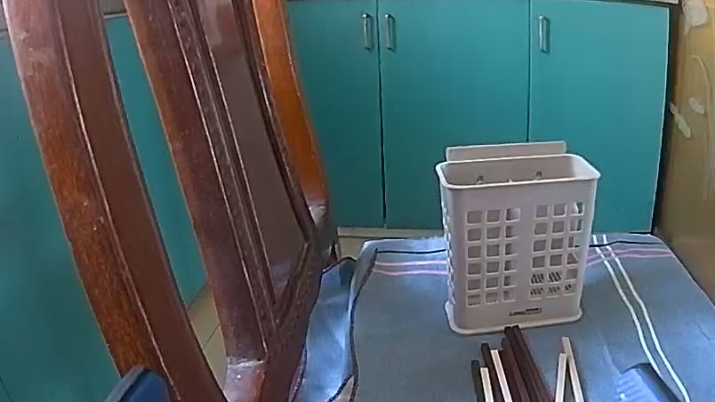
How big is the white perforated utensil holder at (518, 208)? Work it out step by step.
Real size ≈ 18.2 cm
Edges: (516, 144), (528, 326)
Size in pixels = √((528 − 516)² + (326 − 144)²) = 182 px
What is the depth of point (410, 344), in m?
0.508
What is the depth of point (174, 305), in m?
0.239
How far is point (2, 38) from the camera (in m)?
0.609
